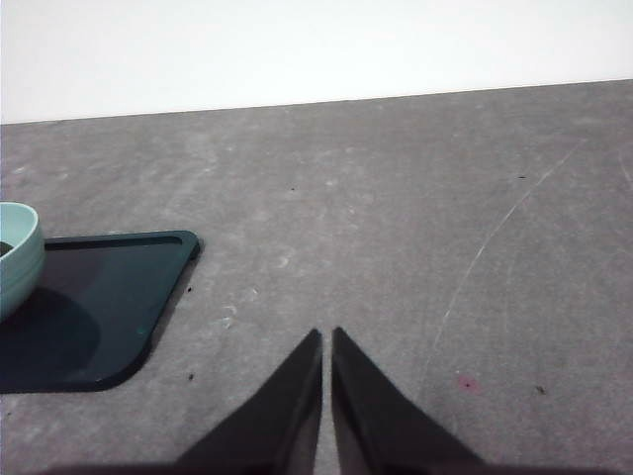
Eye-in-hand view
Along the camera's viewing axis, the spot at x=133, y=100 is 28.0 in out.
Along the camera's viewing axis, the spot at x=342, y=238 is 14.7 in out.
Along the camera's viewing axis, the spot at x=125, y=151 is 23.2 in out.
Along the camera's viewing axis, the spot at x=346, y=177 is 18.4 in out.
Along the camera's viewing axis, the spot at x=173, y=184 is 19.4 in out.
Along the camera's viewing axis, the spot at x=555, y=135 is 19.9 in out.
